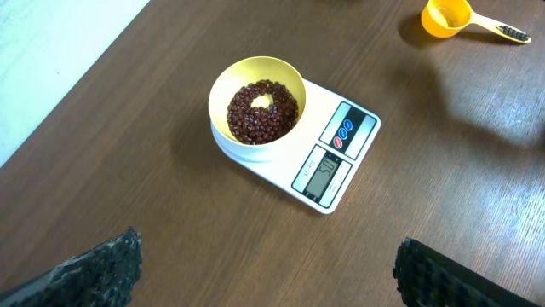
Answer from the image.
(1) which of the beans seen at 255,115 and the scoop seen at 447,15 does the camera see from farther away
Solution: scoop
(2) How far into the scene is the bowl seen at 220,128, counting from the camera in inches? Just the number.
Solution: 13.4
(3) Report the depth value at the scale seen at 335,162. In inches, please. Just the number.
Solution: 14.3
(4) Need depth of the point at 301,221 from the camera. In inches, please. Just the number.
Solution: 14.2
